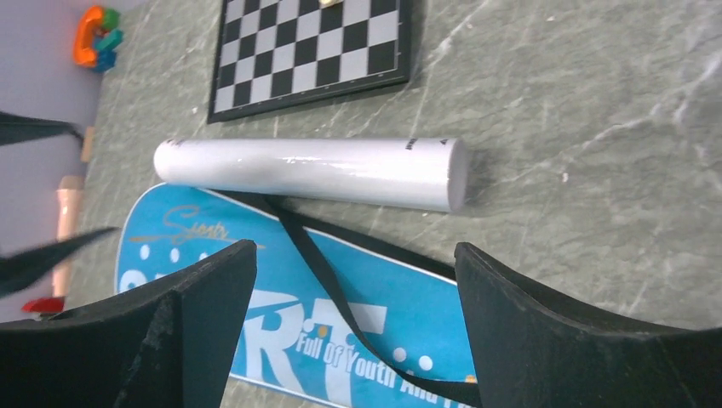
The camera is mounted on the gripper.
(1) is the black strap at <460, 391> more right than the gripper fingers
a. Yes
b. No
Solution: a
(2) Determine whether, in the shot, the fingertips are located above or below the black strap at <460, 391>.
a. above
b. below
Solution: a
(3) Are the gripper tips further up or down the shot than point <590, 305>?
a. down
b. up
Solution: b
